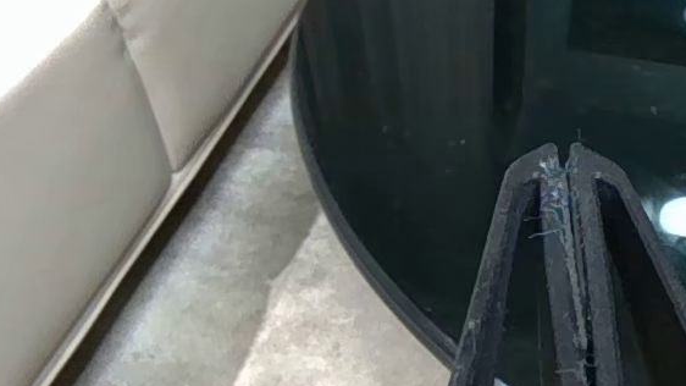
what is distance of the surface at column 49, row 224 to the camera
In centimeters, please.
Roughly 80.5 cm
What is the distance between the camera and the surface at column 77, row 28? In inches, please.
Roughly 31.5 in
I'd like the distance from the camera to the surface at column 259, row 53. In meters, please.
Roughly 1.192 m
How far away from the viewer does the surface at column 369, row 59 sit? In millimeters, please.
Roughly 639 mm
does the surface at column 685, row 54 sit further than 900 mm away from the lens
No
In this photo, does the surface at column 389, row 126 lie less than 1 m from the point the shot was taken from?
Yes
